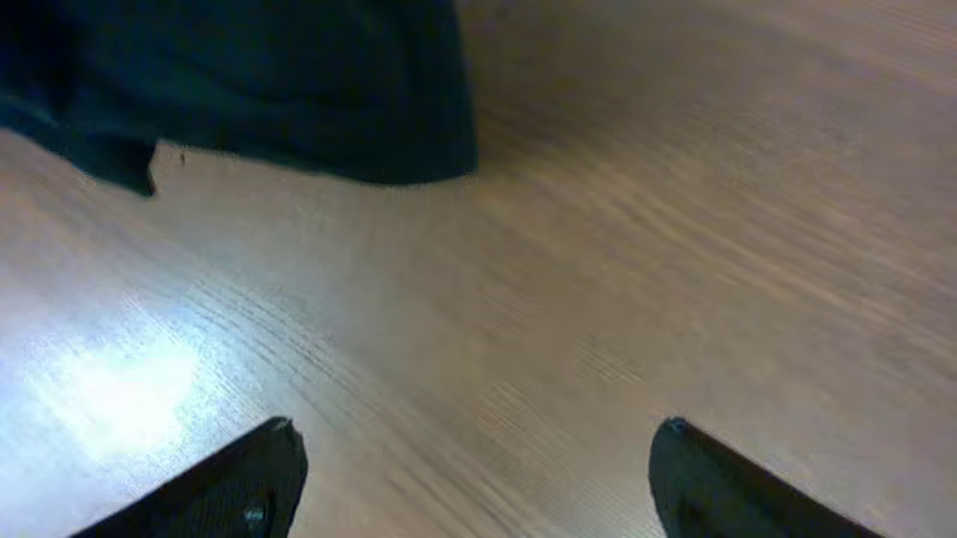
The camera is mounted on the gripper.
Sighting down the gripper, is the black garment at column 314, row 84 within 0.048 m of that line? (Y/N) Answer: N
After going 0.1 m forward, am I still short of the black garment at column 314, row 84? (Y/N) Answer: Y
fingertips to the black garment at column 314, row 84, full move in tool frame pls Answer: 0.084 m left / 0.054 m up / 0.194 m forward
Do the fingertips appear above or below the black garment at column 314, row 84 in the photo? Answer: below
